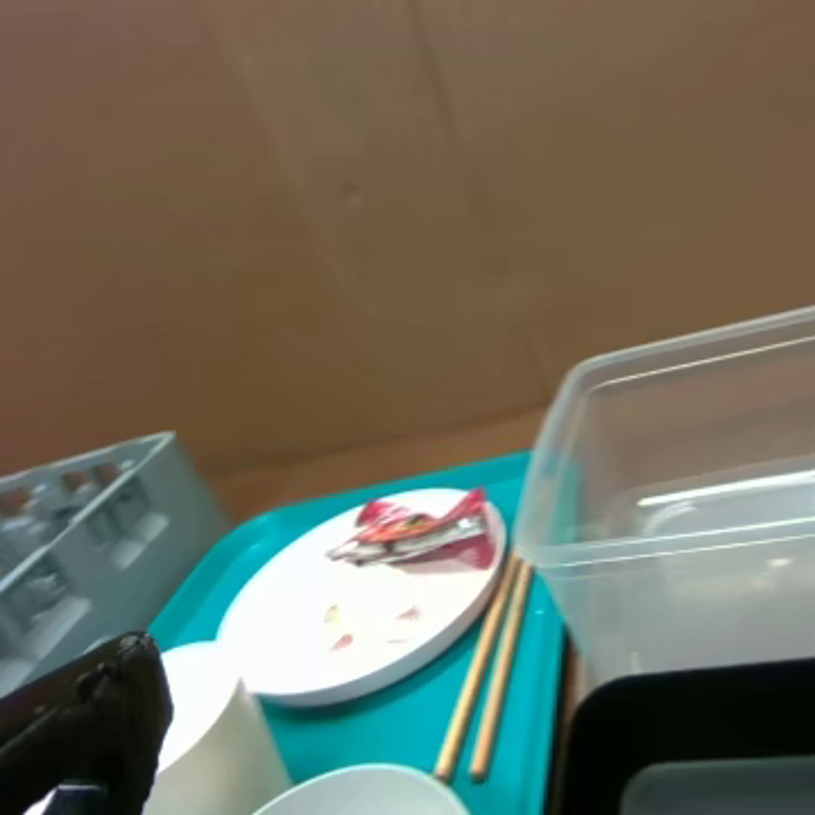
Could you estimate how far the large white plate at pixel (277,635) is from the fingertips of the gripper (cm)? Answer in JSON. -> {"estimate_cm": 41.5}
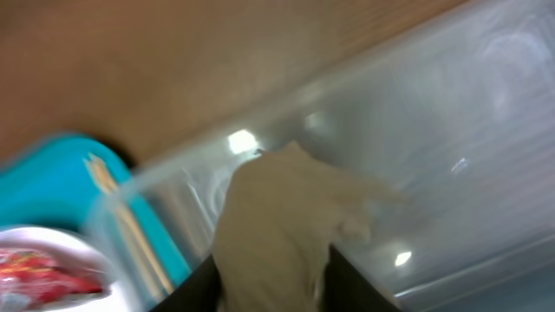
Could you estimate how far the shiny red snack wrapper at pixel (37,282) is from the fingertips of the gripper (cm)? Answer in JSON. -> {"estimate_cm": 25.6}
